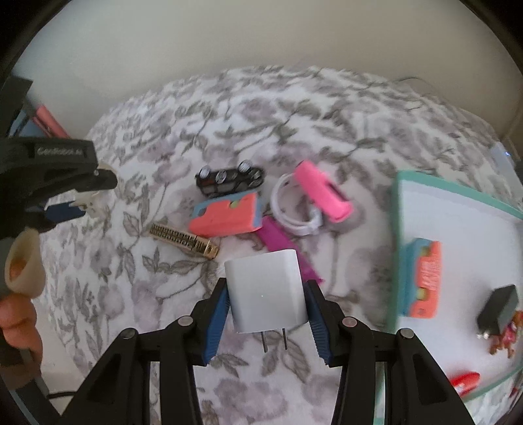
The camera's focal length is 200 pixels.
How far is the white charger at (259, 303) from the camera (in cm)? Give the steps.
Actual span ≈ 4.1 cm
Edge pixels: (231, 309), (304, 295)
Span in pixels = √((304 - 231)² + (309 - 295)²) = 74 px
Distance = focal length × actual span / span in pixels = 200 × 4.1 / 74 = 11.1 cm
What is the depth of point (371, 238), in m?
0.172
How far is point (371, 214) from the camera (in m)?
0.180
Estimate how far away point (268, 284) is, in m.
0.106
